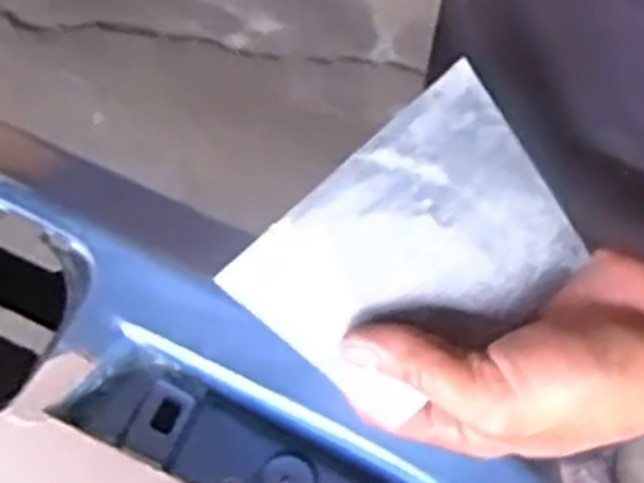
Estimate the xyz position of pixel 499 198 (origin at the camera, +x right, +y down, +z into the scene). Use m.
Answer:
(0.067, -0.016, 0.371)

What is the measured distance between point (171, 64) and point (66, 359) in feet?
3.496

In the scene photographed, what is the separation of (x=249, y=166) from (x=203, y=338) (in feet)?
3.048

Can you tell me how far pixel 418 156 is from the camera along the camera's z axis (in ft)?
1.219

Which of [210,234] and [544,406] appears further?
[210,234]

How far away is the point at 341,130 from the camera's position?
1354 mm

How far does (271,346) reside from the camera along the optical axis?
421 millimetres

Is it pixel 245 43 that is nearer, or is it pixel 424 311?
pixel 424 311

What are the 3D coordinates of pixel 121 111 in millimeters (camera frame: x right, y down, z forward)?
(-270, -176, 1381)

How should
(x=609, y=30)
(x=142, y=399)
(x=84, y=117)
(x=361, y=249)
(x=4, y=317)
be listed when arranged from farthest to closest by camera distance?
(x=84, y=117), (x=4, y=317), (x=142, y=399), (x=361, y=249), (x=609, y=30)

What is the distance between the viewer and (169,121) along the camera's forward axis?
1.385m

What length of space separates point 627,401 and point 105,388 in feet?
0.699

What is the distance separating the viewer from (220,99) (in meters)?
1.398

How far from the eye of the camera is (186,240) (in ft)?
1.445

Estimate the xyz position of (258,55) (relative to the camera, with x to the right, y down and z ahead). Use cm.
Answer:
(-8.8, -26.2, 142.8)

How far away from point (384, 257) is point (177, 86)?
1.076m

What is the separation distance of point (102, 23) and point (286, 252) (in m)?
1.159

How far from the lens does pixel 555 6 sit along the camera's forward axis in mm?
366

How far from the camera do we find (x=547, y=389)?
0.336m

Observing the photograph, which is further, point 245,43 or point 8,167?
point 245,43

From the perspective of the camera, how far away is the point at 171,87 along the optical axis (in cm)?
140.8

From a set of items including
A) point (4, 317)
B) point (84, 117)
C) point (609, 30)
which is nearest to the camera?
point (609, 30)

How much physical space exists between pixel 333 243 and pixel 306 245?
0.011 metres
